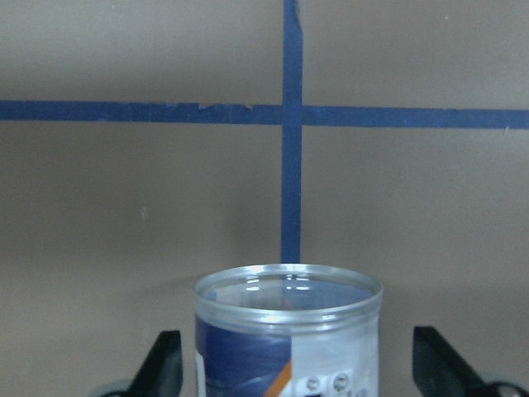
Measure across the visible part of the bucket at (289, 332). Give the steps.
Physical size ≈ 7.1 cm
Edge pixels: (195, 330), (378, 330)
Size in pixels = 378 - 195 = 183 px
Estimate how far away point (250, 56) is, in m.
0.190
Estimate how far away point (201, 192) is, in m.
0.192
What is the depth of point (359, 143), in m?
0.194
